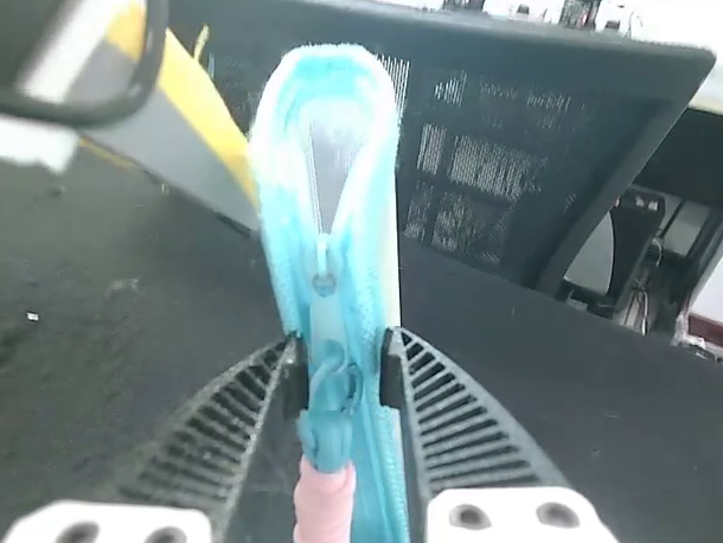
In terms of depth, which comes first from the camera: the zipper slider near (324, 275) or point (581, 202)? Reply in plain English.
Looks like the zipper slider near (324, 275).
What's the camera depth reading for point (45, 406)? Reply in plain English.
Around 0.308 m.
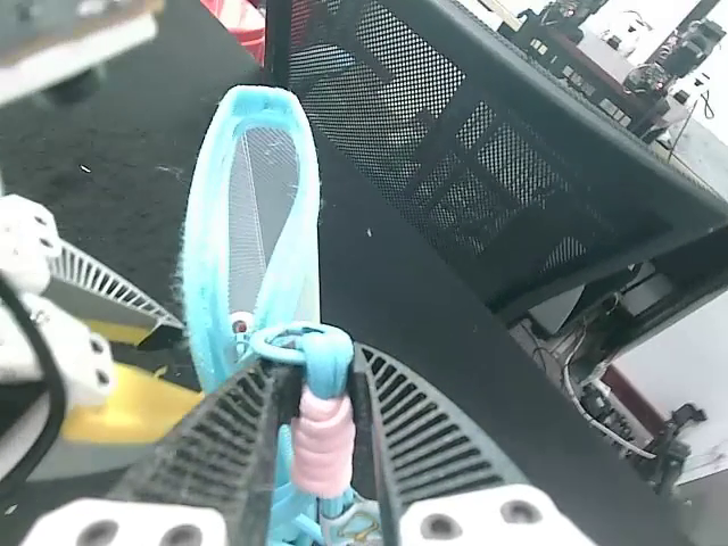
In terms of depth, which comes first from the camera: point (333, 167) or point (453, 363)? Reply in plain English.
Looks like point (453, 363).
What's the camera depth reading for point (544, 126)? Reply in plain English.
Around 0.438 m.
